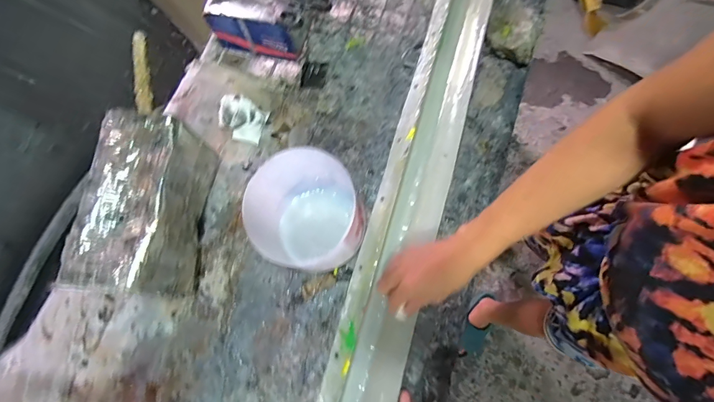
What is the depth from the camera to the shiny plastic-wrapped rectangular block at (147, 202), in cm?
53.1
